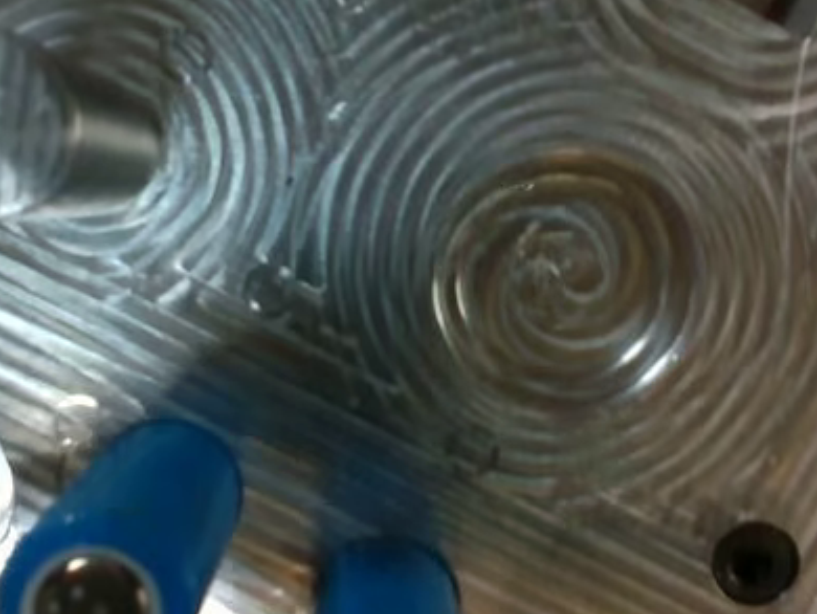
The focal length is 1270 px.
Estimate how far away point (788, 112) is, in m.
0.151
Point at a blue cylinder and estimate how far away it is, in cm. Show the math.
Pixel: (101, 587)
Edges: (42, 519), (201, 599)
Apparent size = sqrt((201 - 42)^2 + (599 - 519)^2) = 178 px
Real size: about 1.6 cm
Distance from the camera = focal length * real size / apparent size = 1270 * 1.6 / 178 = 11.4 cm
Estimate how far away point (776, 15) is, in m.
0.150
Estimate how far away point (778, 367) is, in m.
0.155
